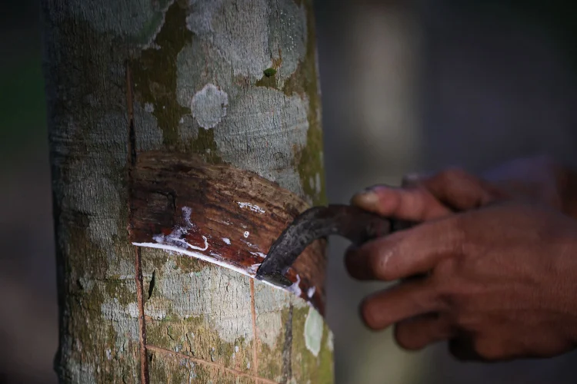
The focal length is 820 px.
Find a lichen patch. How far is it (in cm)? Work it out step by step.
Location: (209, 106)
Endpoints: (203, 127), (214, 84)
Size in pixels = √((214 - 203)² + (127 - 84)²) = 44 px
Physical size ≈ 3.1 cm
Distance = focal length · physical size / size in pixels = 820 · 3.1 / 44 = 57.8 cm
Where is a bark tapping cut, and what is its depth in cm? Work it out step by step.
Location: (218, 216)
Endpoints: (131, 177), (325, 266)
Size in pixels = √((325 - 131)² + (266 - 177)²) = 213 px
Physical size ≈ 14.7 cm
Distance = focal length · physical size / size in pixels = 820 · 14.7 / 213 = 56.6 cm
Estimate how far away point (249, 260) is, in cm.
57.6
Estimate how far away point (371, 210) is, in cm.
75.4
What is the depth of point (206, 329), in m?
0.570
